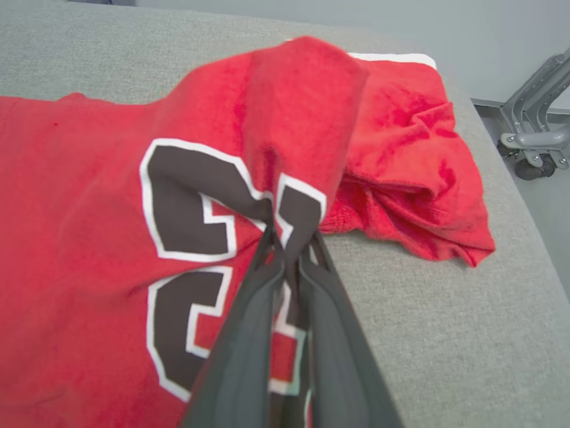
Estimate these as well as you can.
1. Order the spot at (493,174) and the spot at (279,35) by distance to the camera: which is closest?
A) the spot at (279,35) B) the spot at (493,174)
B) the spot at (493,174)
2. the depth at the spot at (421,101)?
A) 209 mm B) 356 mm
A) 209 mm
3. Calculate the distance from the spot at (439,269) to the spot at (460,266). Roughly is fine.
18 mm
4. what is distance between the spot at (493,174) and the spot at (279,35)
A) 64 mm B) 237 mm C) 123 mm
B) 237 mm
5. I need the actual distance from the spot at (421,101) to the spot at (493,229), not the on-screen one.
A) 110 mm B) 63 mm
A) 110 mm
